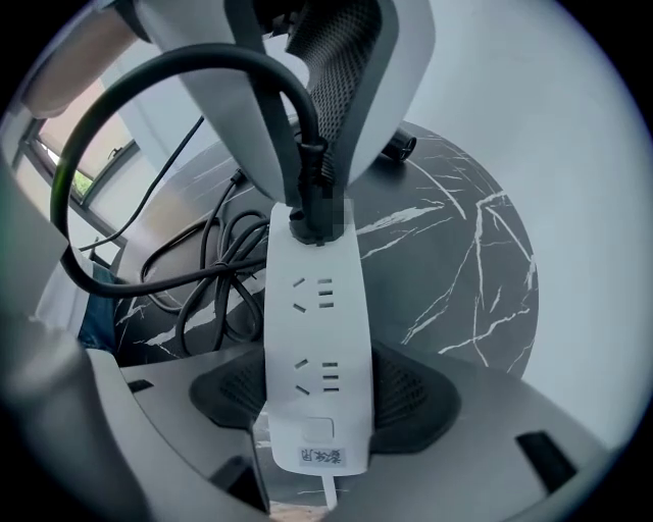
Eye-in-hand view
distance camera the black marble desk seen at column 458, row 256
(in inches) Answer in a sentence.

The z-distance from the camera to the black marble desk seen at column 458, row 256 is 4.8 in.

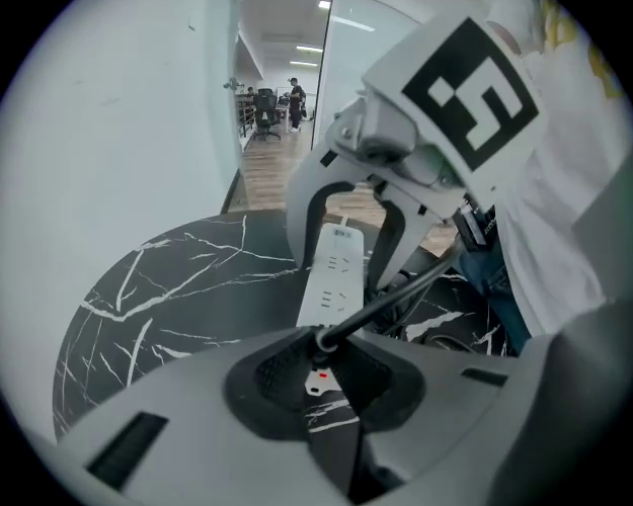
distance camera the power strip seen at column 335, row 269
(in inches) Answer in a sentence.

The z-distance from the camera to the power strip seen at column 335, row 269 is 5.8 in.

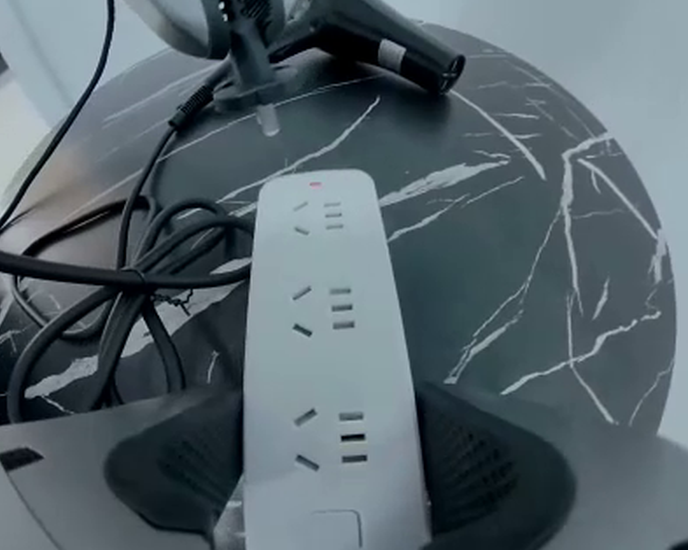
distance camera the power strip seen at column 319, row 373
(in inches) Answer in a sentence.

The z-distance from the camera to the power strip seen at column 319, row 373 is 3.3 in.

